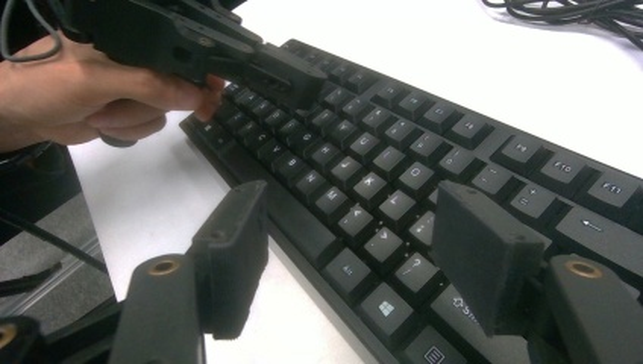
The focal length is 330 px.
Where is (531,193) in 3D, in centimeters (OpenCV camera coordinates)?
(9.2, 0.4, 14.2)

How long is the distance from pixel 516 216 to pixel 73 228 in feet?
4.910

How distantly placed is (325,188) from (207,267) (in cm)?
12.0

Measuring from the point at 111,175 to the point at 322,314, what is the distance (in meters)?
0.232

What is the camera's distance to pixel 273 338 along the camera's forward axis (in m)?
0.155

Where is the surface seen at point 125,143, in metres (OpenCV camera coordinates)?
(-0.135, -0.027, 0.226)

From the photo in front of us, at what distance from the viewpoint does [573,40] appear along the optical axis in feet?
0.708

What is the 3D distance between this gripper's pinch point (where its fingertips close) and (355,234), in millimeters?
48

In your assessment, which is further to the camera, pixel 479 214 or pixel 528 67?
pixel 528 67

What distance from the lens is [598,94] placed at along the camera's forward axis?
18.4 cm

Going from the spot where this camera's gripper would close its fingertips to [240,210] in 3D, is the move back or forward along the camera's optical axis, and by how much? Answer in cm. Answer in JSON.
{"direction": "back", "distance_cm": 3.0}

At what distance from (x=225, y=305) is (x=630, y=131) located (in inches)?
8.22

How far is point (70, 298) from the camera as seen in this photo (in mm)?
1039

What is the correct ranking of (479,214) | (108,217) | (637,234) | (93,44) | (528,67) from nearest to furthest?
1. (479,214)
2. (637,234)
3. (93,44)
4. (528,67)
5. (108,217)

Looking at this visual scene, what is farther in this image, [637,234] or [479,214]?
[637,234]

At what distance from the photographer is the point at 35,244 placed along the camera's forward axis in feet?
4.074

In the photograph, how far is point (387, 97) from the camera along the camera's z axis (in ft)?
0.681

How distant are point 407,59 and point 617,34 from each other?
5.12 inches

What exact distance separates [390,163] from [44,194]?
4.254ft

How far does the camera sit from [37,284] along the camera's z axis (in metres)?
1.091

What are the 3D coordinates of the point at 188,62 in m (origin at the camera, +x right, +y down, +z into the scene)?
(-0.065, -0.059, 0.162)

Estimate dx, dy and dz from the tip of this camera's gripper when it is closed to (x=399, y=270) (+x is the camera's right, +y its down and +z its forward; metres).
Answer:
(0.025, 0.029, 0.028)

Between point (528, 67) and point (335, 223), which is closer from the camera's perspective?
point (335, 223)

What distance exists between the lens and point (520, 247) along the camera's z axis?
6.5 cm

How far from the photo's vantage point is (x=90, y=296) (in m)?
1.022

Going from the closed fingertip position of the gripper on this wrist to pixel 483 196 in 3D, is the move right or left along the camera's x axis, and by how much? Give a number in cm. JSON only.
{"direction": "right", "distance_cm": 3.4}

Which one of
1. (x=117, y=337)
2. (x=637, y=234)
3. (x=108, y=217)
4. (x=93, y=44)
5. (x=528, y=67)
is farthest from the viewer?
(x=108, y=217)
